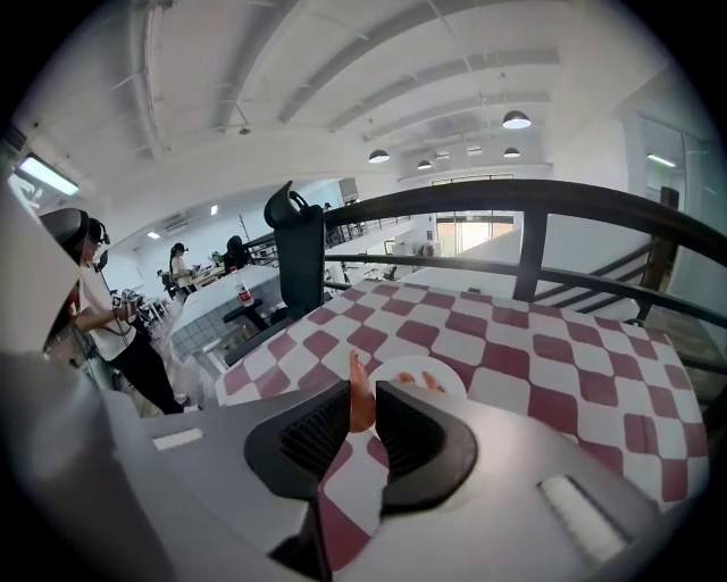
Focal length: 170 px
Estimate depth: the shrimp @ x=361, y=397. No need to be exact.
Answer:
10 centimetres
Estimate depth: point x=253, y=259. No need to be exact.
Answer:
207 centimetres
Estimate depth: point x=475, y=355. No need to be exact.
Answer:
26 centimetres
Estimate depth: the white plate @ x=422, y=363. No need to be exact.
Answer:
27 centimetres
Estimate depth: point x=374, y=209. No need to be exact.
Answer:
57 centimetres
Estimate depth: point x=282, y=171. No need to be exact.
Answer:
322 centimetres
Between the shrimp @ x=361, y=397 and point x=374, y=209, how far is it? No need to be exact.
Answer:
59 centimetres
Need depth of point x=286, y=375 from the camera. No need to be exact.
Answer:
31 centimetres
